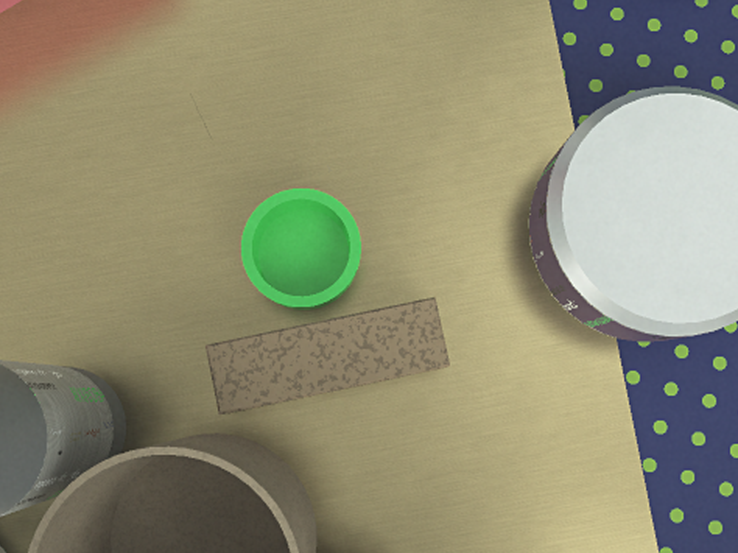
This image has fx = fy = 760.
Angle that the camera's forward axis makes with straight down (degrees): 9
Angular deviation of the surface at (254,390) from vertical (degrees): 90
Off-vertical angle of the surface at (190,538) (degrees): 90
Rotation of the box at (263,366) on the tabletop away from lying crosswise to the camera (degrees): 12
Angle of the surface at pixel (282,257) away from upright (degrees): 90
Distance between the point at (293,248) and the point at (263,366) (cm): 5
